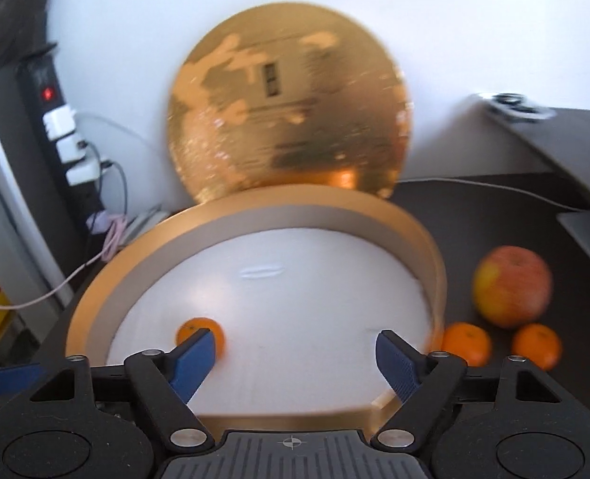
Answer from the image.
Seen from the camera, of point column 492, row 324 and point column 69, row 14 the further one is point column 69, row 14.
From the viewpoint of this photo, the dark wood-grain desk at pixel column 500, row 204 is 0.49m away.
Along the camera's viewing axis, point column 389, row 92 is 0.42m out.
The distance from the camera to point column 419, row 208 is 0.52m.
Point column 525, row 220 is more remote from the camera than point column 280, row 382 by 0.14m.
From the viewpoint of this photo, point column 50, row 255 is 0.52m away.
